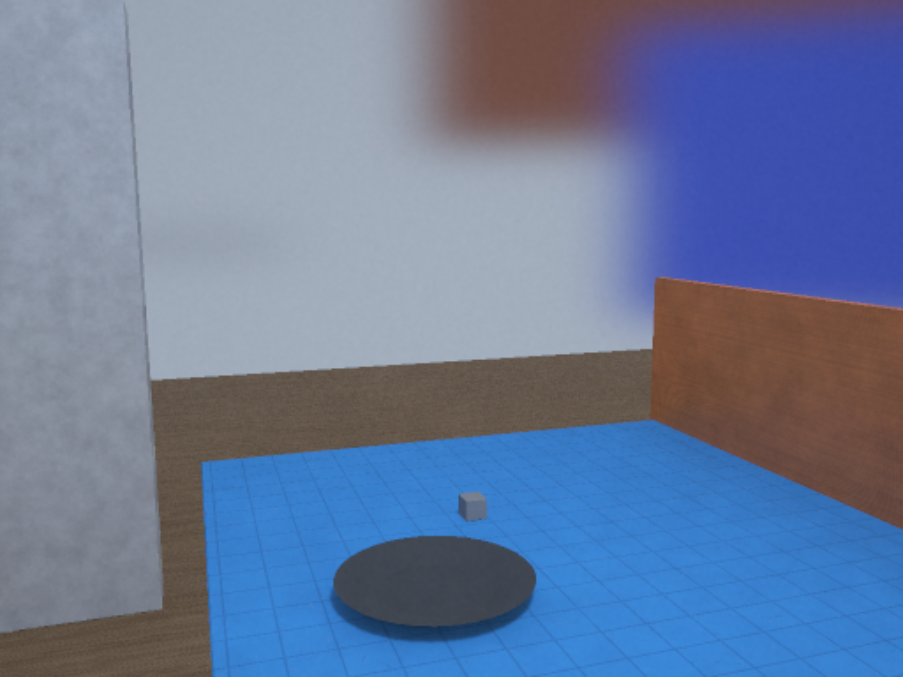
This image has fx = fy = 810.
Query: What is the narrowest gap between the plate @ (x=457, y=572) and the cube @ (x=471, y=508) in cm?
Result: 9.5 centimeters
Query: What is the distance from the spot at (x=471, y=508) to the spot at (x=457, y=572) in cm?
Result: 16.4 centimeters
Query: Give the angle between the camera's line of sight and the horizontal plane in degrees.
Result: 9°
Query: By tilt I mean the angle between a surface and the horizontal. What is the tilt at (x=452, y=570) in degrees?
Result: 2°
